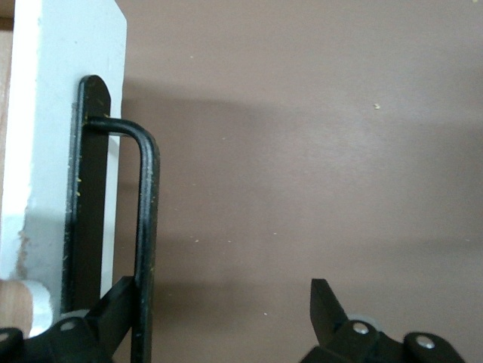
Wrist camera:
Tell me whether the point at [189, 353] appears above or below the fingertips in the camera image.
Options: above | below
below
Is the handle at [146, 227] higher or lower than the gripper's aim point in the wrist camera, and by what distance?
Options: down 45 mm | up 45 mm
up 45 mm
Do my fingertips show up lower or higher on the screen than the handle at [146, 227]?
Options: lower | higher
lower
